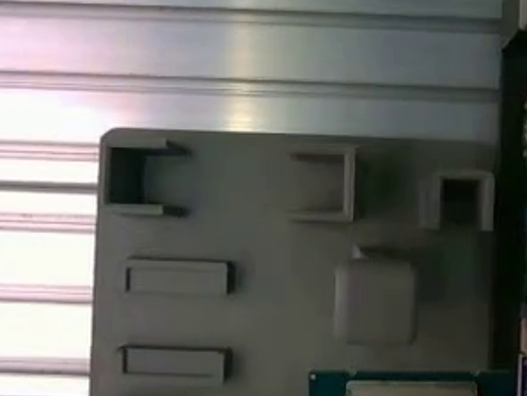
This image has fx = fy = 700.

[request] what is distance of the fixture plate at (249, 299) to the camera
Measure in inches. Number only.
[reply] 15.2
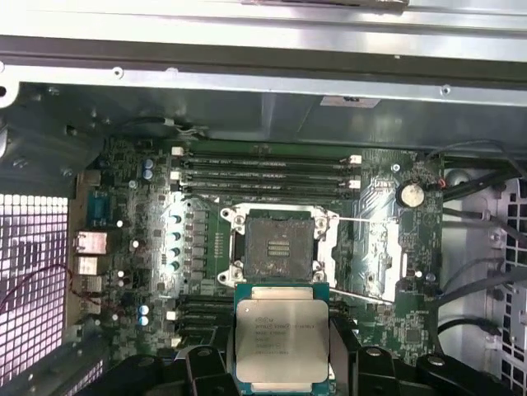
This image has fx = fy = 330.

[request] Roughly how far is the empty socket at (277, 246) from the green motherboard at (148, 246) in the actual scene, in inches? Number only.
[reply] 4.4
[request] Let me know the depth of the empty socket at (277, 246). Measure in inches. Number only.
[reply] 11.1
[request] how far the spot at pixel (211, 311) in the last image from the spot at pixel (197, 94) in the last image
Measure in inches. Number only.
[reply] 7.7
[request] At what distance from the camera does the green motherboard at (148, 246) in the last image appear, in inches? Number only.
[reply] 11.2
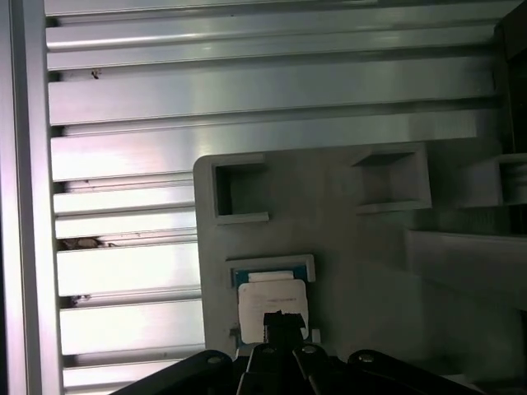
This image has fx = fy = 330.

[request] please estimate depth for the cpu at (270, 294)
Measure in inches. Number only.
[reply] 8.1
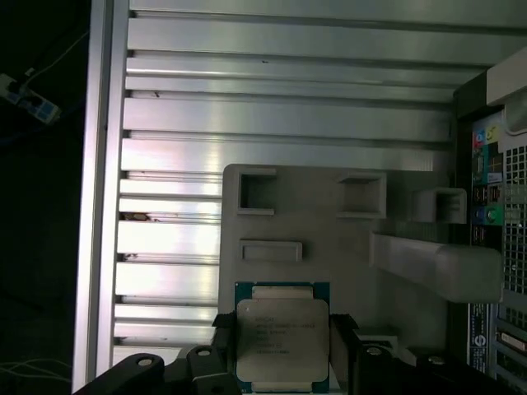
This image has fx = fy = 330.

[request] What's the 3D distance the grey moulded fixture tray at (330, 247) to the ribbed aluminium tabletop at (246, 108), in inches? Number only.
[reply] 6.1
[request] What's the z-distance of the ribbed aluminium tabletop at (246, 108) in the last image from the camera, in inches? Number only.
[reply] 12.4
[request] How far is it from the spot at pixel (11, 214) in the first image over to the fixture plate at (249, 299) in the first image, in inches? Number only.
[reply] 5.6
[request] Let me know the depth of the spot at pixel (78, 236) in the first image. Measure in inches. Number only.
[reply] 16.0
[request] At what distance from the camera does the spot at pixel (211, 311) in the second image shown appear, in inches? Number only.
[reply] 11.0
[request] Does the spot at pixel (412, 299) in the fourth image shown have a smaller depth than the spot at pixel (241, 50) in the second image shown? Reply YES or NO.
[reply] NO
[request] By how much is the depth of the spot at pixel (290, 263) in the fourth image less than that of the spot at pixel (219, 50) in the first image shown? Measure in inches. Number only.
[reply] 3.7
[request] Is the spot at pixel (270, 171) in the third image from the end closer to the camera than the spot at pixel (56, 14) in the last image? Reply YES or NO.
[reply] YES
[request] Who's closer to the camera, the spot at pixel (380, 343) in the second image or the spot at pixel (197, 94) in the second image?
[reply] spot at pixel (197, 94) in the second image
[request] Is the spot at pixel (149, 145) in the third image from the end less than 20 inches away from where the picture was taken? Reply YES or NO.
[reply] YES
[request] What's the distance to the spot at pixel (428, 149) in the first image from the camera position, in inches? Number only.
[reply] 14.8
